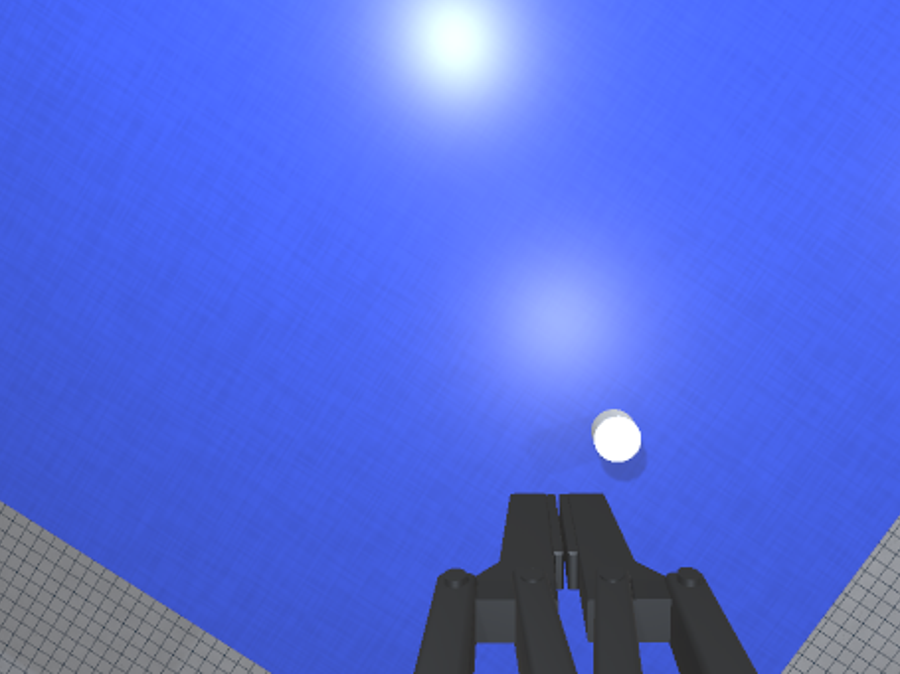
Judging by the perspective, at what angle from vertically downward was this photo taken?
10 deg
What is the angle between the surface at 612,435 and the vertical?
90 deg
